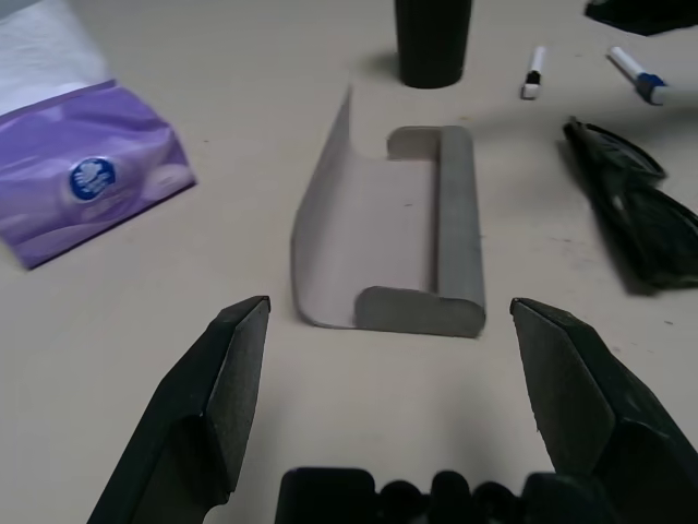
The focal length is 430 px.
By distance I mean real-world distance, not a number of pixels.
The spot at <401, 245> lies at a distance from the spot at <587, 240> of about 97 millimeters.
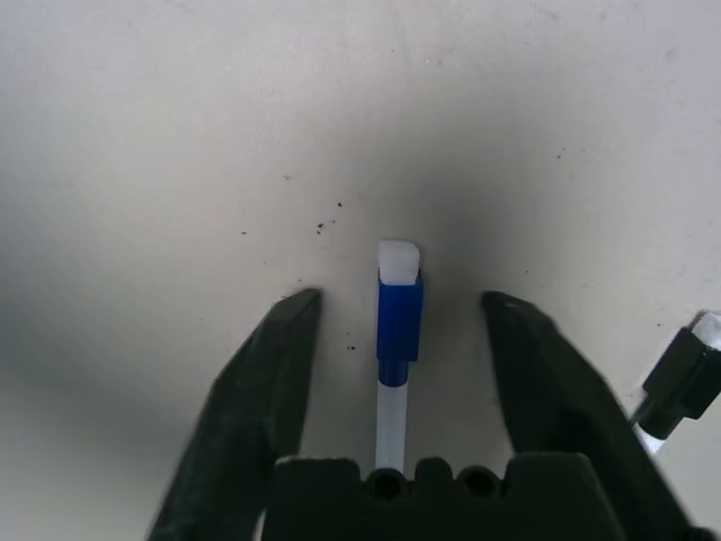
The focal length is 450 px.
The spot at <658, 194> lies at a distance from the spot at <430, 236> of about 55 millimeters.
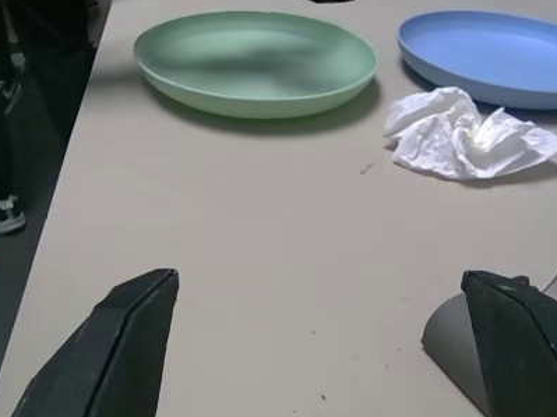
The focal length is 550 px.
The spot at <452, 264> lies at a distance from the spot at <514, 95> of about 189 millimeters.
